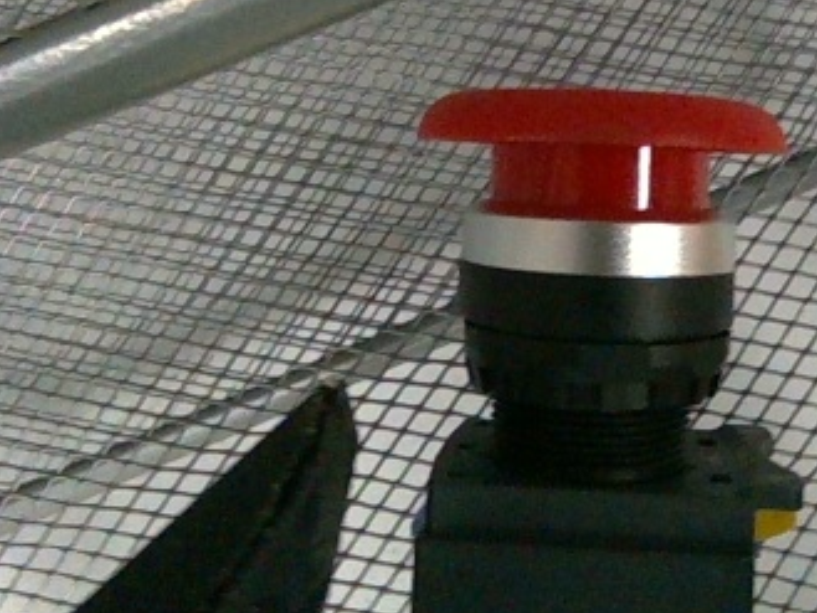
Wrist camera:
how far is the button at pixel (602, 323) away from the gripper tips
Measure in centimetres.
1.0

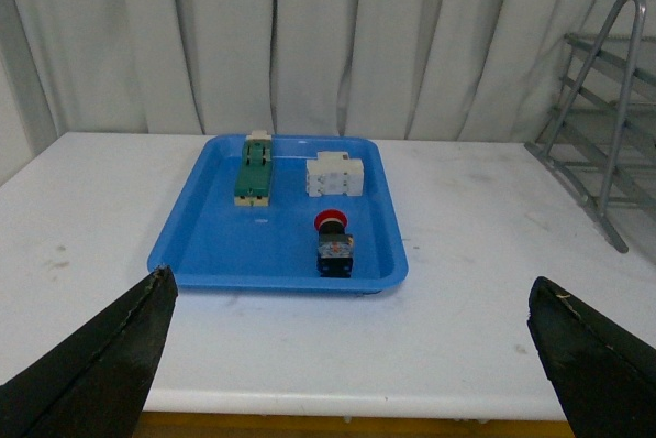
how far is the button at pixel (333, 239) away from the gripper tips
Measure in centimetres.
36.7

